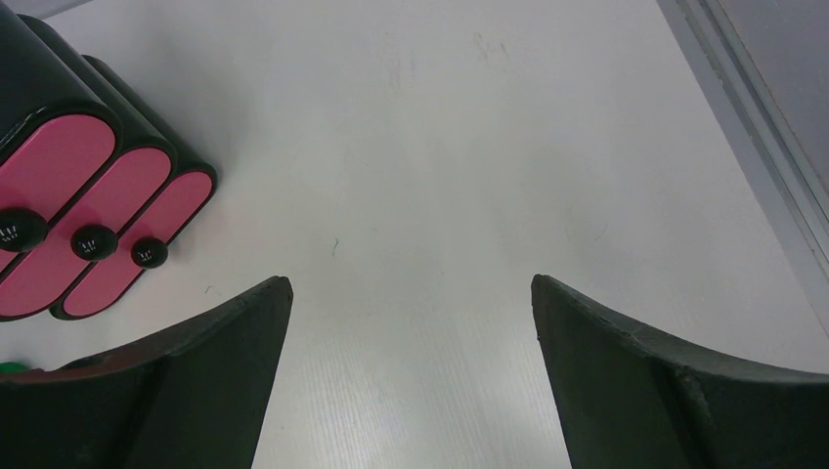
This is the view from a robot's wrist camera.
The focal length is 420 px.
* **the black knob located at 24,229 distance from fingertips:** 0.282 metres.
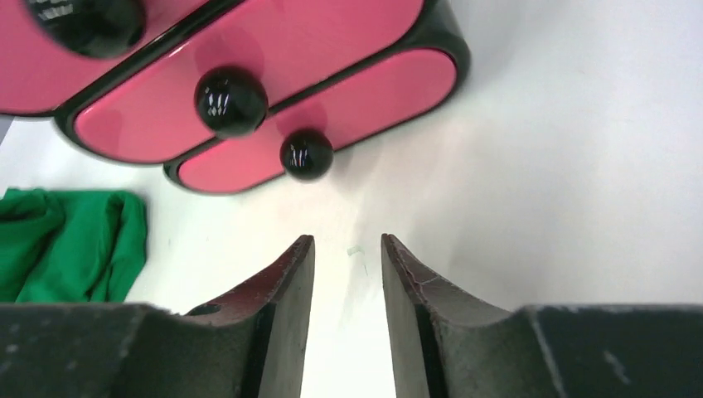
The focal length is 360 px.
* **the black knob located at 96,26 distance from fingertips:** 0.108 metres.
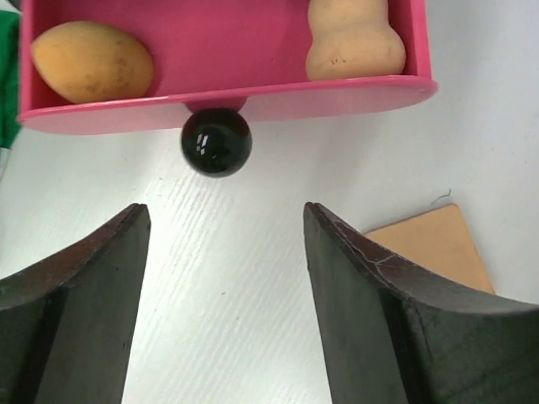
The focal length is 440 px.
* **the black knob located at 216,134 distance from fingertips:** 0.033 metres.
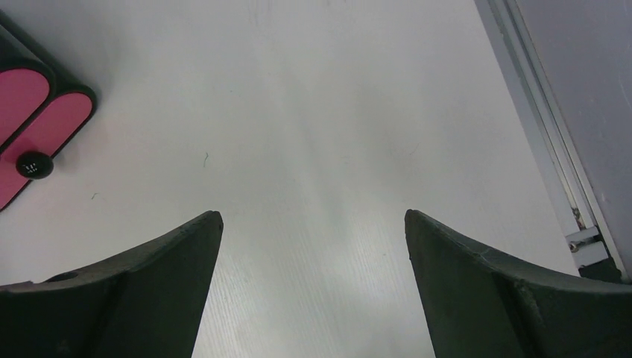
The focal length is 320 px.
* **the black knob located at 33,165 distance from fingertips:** 0.343 metres.
